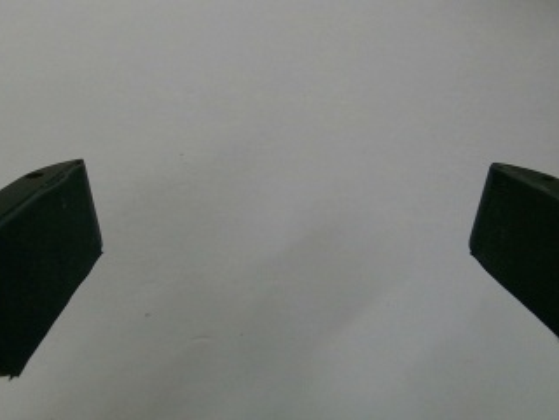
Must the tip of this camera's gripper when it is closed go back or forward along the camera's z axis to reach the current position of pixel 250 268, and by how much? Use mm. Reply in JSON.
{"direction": "forward", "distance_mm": 66}

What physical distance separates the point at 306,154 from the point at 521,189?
0.14m

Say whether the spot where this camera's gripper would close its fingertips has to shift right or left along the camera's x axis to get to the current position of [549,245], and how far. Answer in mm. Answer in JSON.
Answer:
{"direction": "right", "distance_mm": 51}

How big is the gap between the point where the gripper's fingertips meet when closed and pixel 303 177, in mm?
98

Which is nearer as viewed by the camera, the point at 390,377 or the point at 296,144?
the point at 390,377

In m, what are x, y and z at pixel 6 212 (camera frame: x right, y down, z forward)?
(-0.046, 0.000, 0.062)

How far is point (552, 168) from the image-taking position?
0.742 feet

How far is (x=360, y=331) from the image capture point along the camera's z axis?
0.16 meters

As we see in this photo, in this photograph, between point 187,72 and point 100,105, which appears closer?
point 100,105

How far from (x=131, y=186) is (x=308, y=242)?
9.3 cm

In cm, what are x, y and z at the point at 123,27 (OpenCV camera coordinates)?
(-10.8, -12.5, 25.5)

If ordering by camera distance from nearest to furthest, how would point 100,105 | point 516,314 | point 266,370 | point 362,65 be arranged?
point 266,370 → point 516,314 → point 100,105 → point 362,65

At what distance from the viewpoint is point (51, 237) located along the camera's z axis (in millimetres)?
71

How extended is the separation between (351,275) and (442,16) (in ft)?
0.78

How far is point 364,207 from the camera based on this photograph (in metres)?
0.20

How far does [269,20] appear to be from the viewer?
275 millimetres

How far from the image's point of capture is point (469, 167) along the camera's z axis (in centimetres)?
22.0

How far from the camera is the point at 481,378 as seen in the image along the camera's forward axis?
160 millimetres

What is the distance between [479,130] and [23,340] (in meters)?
0.25

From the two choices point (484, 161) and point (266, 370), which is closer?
point (266, 370)

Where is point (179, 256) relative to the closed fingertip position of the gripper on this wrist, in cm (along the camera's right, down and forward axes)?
(-4.6, 2.6, 6.5)

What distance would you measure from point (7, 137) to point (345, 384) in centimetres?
20.8

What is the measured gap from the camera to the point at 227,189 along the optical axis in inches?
7.66

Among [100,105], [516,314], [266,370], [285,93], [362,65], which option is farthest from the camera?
[362,65]

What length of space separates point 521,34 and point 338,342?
0.28 meters

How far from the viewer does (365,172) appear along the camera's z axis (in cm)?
21.0

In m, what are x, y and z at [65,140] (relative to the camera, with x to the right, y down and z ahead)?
(-0.116, -0.037, 0.199)
